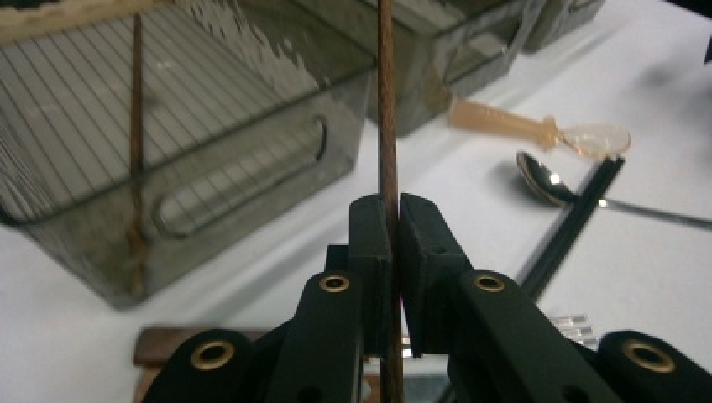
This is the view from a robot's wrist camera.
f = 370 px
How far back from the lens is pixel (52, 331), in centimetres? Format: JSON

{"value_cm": 15.9}

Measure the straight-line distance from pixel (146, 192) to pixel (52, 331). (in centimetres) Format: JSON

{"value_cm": 9.1}

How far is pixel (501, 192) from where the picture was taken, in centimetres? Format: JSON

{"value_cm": 23.9}

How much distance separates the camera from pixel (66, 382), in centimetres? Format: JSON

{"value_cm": 14.8}

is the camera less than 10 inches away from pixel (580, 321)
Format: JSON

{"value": true}

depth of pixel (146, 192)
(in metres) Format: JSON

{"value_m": 0.126}

